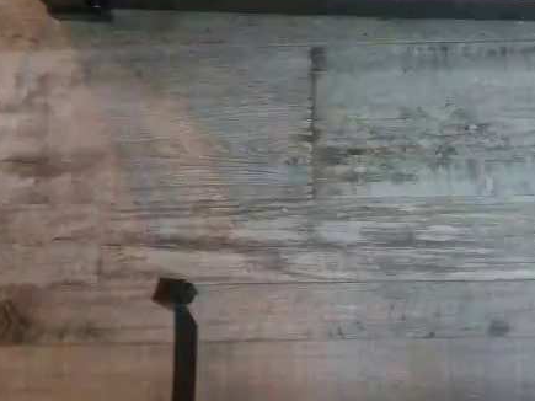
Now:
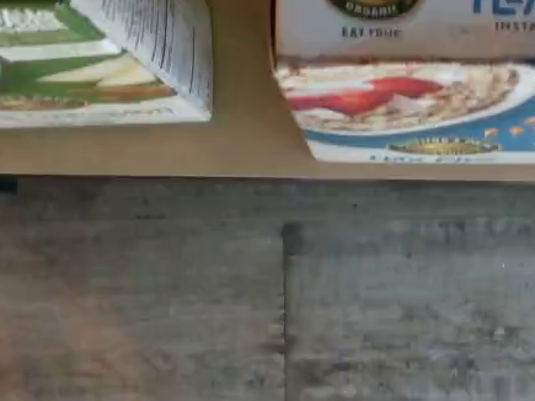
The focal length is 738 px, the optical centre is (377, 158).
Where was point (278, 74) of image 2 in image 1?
out of view
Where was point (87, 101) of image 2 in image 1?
out of view
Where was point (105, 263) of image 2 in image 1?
[178, 75]
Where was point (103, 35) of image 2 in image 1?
out of view
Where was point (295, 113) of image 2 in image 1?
out of view
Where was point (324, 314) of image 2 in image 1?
[342, 113]
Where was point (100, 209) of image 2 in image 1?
[174, 35]
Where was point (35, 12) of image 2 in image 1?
out of view
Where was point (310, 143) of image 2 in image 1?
out of view
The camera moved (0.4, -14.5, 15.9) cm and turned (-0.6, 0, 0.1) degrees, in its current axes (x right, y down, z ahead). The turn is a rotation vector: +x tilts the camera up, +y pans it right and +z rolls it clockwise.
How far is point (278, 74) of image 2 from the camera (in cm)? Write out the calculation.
Match in image 1: out of view, so can't triangulate
Depth ≈ 20.4 cm
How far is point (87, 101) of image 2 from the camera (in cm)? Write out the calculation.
Match in image 1: out of view, so can't triangulate
Depth ≈ 31.8 cm
